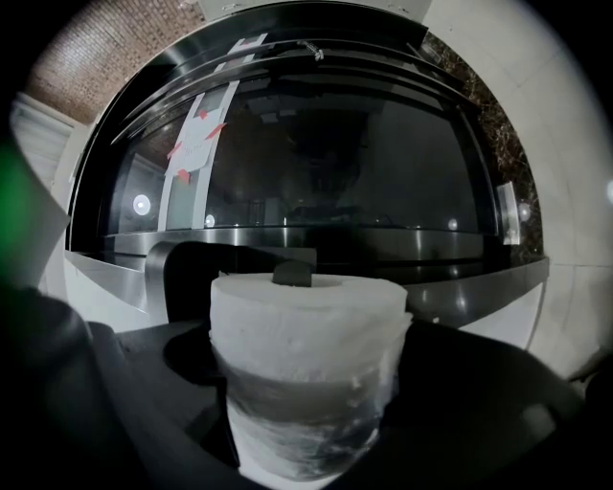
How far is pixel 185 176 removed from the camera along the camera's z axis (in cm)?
40.4

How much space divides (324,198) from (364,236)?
146mm

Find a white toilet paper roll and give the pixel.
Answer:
(307, 374)

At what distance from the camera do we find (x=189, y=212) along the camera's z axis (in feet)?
1.31

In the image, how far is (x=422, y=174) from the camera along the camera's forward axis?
361mm

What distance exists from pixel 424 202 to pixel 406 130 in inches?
10.59

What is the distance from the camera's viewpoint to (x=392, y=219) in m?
0.36

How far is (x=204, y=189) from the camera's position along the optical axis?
15.66 inches

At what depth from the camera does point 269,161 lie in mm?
388

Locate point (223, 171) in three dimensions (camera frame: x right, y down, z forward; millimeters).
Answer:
(-266, -232, 396)

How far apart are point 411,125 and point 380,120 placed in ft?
0.41

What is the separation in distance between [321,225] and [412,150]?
0.41 meters

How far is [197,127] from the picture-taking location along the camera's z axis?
41.2 centimetres

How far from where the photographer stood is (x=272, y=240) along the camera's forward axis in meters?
0.37

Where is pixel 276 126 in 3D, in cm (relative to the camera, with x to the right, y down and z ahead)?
(-10.1, -38.6, 39.2)
